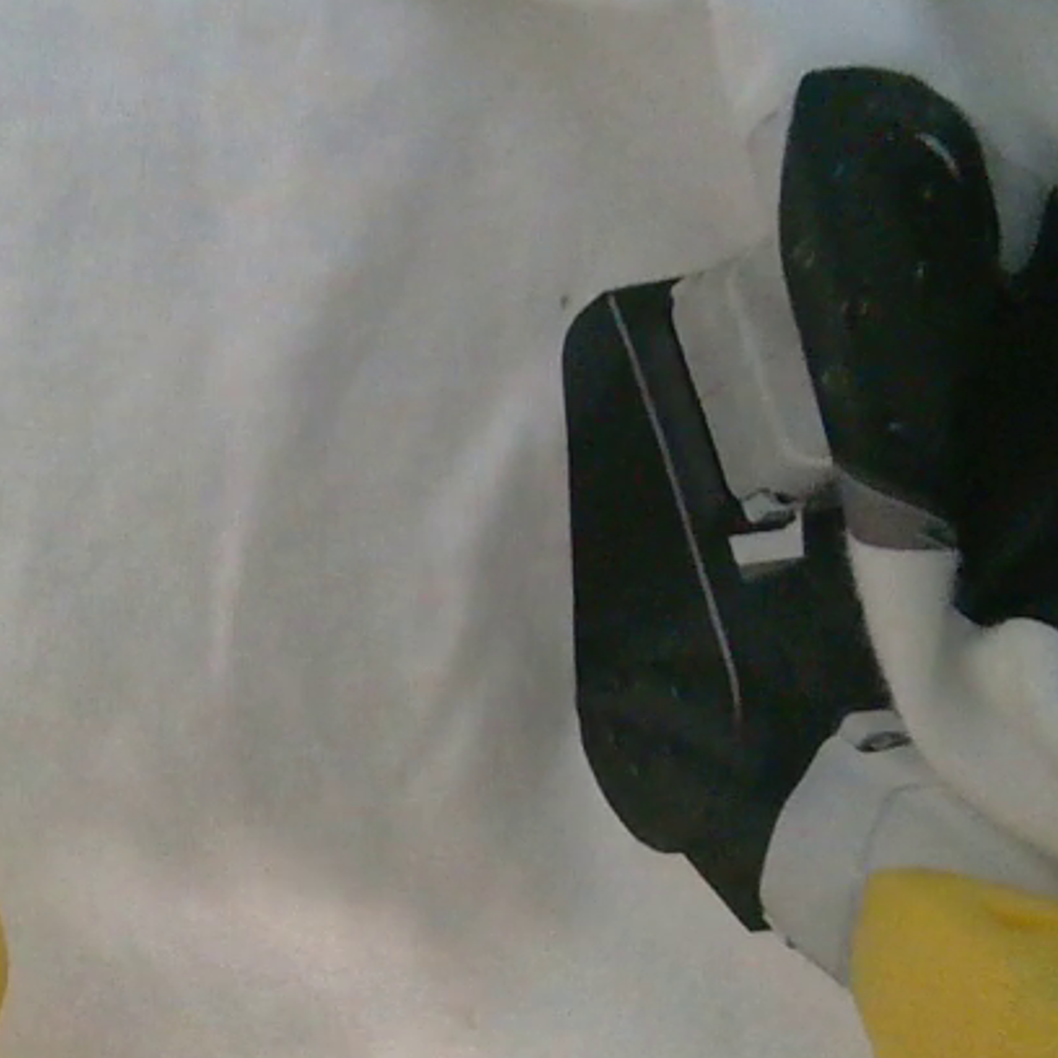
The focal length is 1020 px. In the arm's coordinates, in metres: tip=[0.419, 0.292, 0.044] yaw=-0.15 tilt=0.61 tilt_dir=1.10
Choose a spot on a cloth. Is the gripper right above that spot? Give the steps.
Cloth: pixel (81, 286)
Spot straight below the gripper: (371, 856)
Error right in the image ≈ -0.035 m
Error up in the image ≈ 0.069 m
Image right, in the arm's axes = (cos(yaw), sin(yaw)) = (cos(-0.15), sin(-0.15)) = (0.989, -0.149)
Image up, in the arm's axes = (-sin(yaw), cos(yaw)) = (0.149, 0.989)
Move = error right × image right + error up × image up = -0.035 × (0.989, -0.149) + 0.069 × (0.149, 0.989) = (-0.024, 0.073) m
New position = tip + move = (0.419, 0.292) + (-0.024, 0.073) = (0.395, 0.365) m
Length of the move = √((-0.024)² + 0.073²) = 0.077 m
Lined up (within 0.02 m)? 0.077 ≥ 0.02, so no
